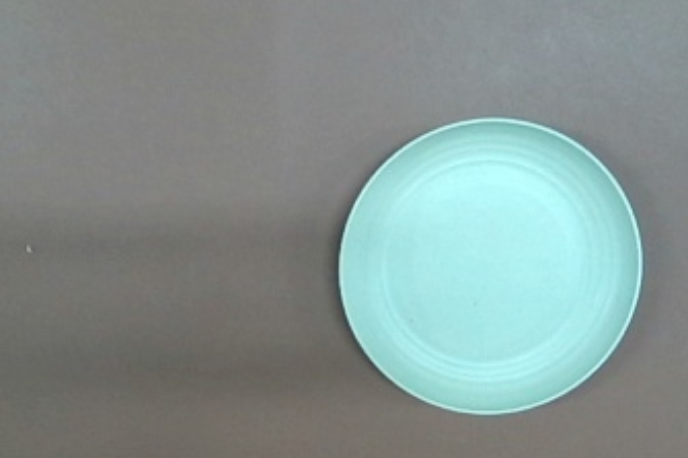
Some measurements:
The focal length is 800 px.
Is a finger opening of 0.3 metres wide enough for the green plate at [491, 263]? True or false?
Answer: true
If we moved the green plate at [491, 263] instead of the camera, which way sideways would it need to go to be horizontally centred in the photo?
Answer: left
